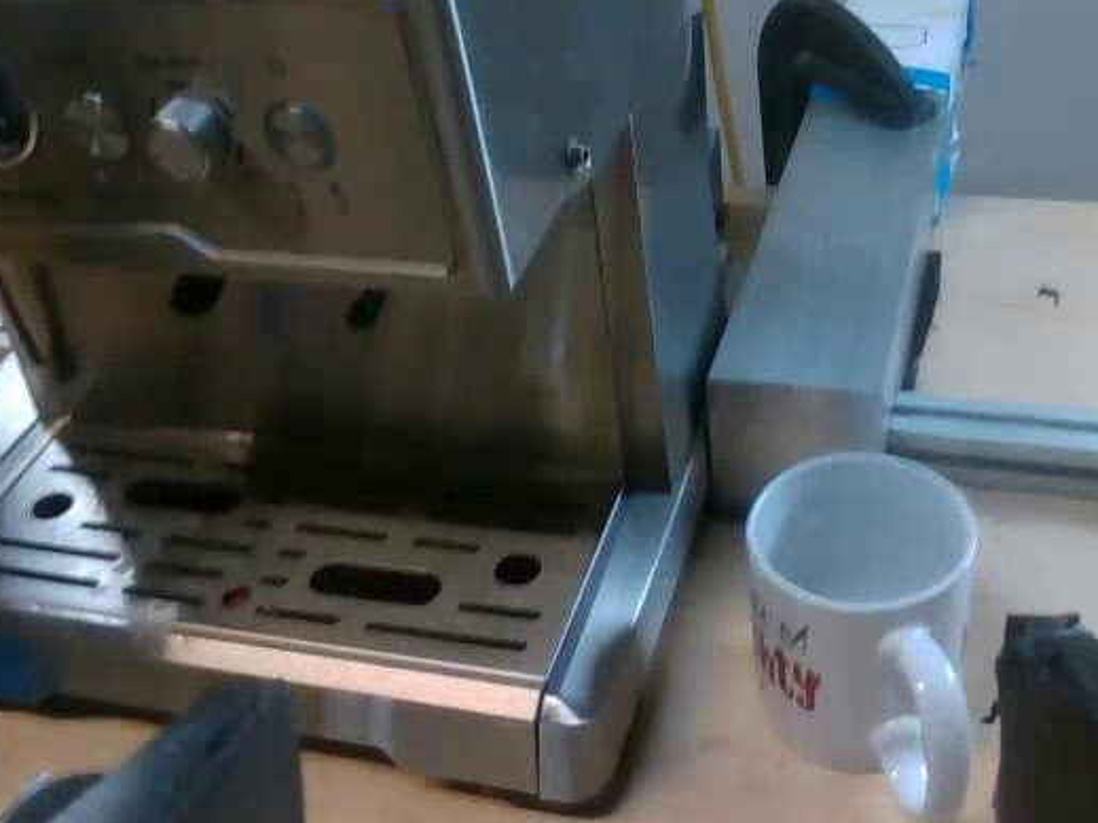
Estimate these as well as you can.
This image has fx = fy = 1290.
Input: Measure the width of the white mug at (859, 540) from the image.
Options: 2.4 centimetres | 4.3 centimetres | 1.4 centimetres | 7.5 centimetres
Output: 7.5 centimetres
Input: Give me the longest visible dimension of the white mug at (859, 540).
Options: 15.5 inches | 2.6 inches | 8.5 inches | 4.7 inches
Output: 4.7 inches
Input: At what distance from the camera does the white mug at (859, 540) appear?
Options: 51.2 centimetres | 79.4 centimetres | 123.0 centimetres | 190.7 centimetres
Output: 51.2 centimetres
